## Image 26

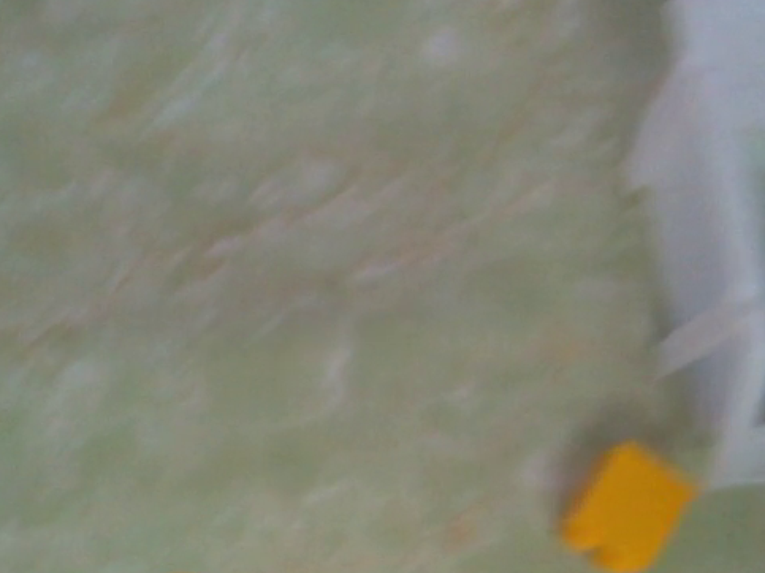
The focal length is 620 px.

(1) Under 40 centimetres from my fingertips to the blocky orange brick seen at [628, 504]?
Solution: Yep.
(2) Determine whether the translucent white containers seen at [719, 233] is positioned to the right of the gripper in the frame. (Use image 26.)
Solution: Yep.
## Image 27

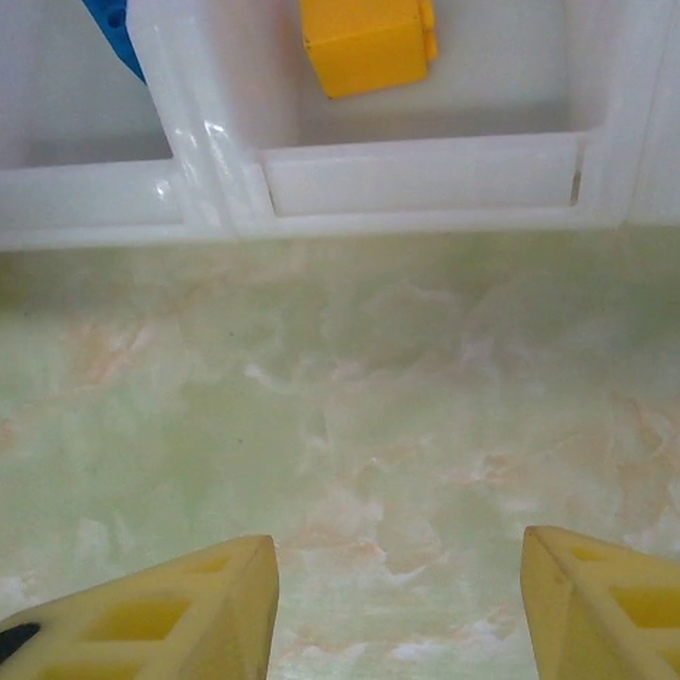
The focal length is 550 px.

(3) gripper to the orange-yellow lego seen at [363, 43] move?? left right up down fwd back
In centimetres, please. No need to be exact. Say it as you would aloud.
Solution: Left: one centimetre, up: nine centimetres, forward: thirteen centimetres.
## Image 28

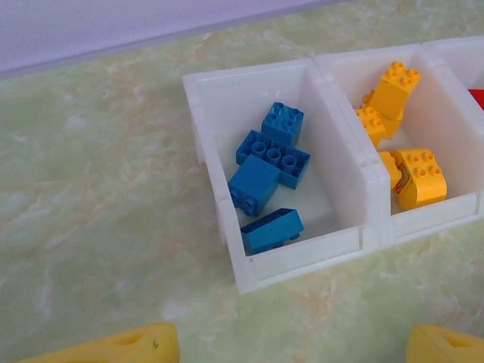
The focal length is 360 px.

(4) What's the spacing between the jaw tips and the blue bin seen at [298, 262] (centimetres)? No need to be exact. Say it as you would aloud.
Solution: Eighteen centimetres.
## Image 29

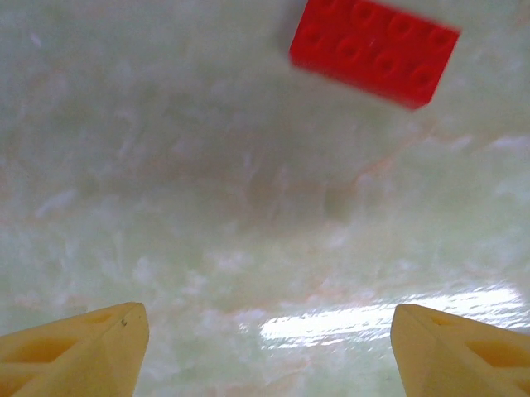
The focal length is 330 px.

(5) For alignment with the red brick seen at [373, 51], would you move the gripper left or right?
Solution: Right.
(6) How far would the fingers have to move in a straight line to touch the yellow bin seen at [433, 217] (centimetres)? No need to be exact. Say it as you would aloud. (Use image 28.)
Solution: Twenty-five centimetres.
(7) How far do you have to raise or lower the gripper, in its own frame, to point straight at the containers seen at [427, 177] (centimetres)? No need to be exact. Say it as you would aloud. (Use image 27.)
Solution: Up: five centimetres.
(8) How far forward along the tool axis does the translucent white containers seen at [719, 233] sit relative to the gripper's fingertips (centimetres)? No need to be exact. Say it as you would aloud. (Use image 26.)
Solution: Fifteen centimetres.
